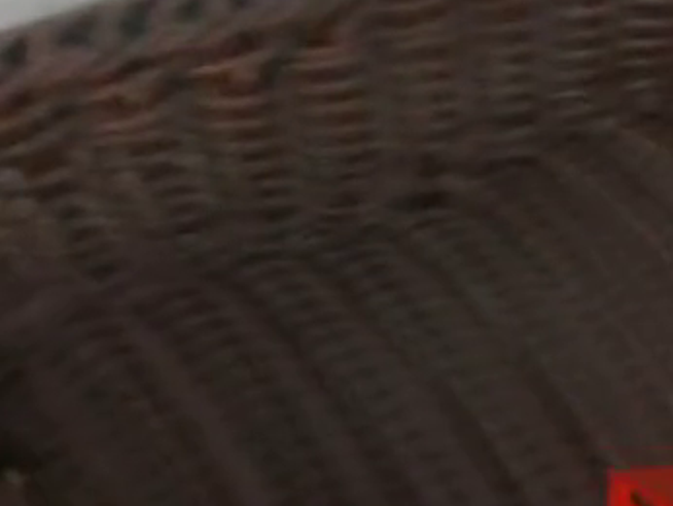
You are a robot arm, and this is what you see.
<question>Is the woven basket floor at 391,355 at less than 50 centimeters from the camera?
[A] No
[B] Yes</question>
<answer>[B] Yes</answer>
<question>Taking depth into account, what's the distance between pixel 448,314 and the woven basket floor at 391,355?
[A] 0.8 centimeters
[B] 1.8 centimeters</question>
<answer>[B] 1.8 centimeters</answer>
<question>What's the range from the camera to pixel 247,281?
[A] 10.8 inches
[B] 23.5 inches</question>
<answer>[A] 10.8 inches</answer>
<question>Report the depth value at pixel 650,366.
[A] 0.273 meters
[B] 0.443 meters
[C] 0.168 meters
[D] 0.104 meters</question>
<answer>[A] 0.273 meters</answer>
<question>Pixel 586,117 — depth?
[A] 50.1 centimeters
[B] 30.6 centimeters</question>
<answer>[B] 30.6 centimeters</answer>
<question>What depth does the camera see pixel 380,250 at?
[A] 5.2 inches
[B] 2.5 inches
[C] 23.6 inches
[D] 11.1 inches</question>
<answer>[D] 11.1 inches</answer>
